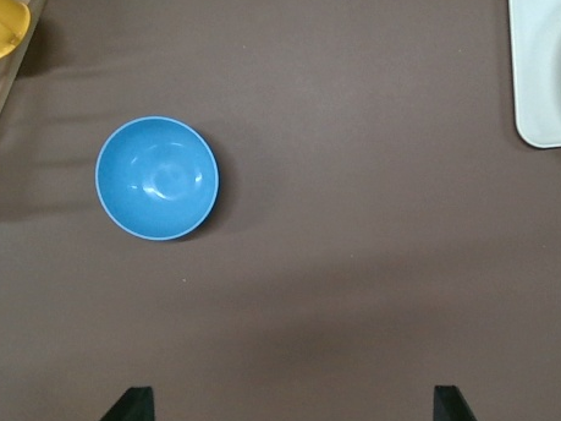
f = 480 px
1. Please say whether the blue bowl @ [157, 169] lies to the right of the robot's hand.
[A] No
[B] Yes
[A]
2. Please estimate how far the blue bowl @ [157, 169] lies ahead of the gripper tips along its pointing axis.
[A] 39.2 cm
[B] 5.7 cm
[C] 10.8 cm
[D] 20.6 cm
[A]
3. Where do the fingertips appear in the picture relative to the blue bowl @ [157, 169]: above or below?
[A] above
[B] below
[B]
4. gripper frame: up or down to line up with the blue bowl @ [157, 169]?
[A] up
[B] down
[A]
